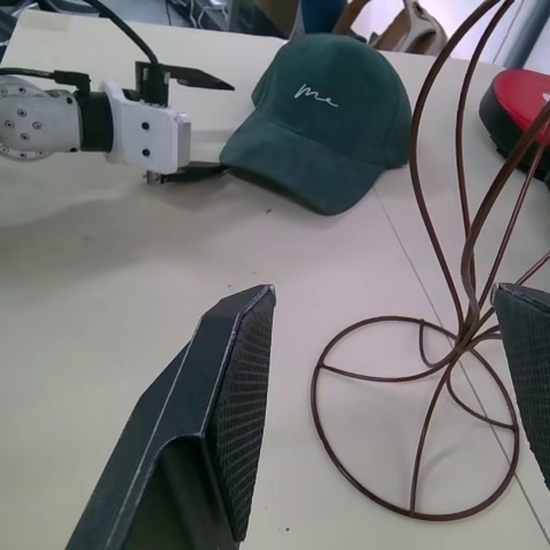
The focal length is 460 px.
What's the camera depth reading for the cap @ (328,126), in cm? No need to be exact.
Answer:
46 centimeters
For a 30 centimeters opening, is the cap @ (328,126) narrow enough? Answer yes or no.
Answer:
yes
